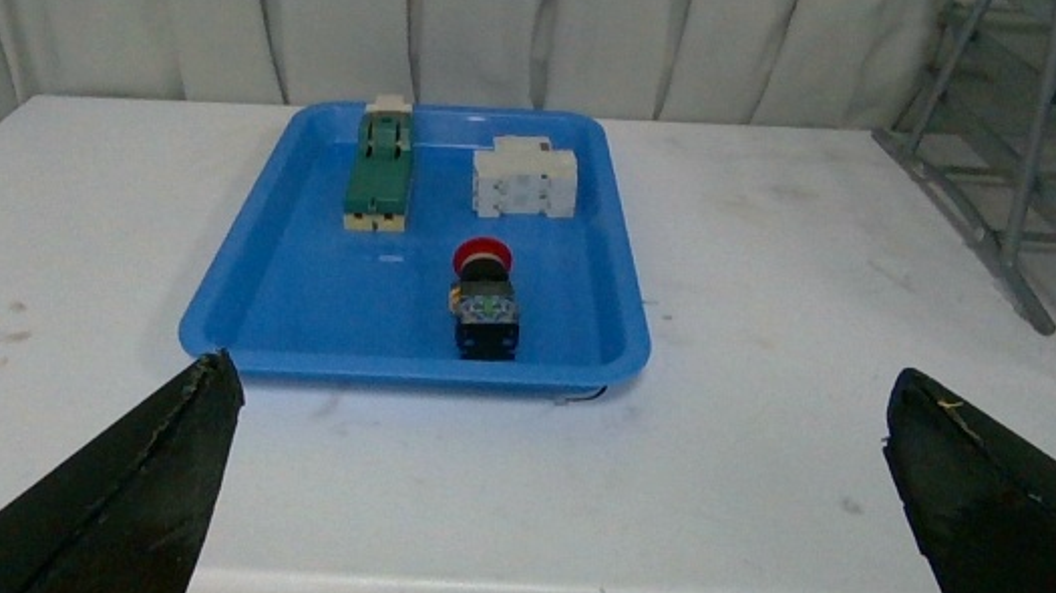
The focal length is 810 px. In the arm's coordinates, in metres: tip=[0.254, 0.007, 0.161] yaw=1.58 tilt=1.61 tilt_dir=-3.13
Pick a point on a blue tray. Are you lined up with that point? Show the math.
Blue tray: at (314, 300)
Spot straight below the gripper: below the image
Offset right in the image ~ -0.104 m
Offset up in the image ~ 0.345 m
Image right, in the arm's axes = (cos(yaw), sin(yaw)) = (cos(1.58), sin(1.58)) = (-0.009, 1.000)
Image up, in the arm's axes = (-sin(yaw), cos(yaw)) = (-1.000, -0.009)
Move = offset right * image right + offset up * image up = -0.104 * (-0.009, 1.000) + 0.345 * (-1.000, -0.009) = (-0.344, -0.107) m
New position = tip + move = (0.254, 0.007) + (-0.344, -0.107) = (-0.090, -0.100) m
Length of the move = sqrt((-0.344)**2 + (-0.107)**2) = 0.360 m
Lined up (within 0.02 m)? 0.360 >= 0.02, so no
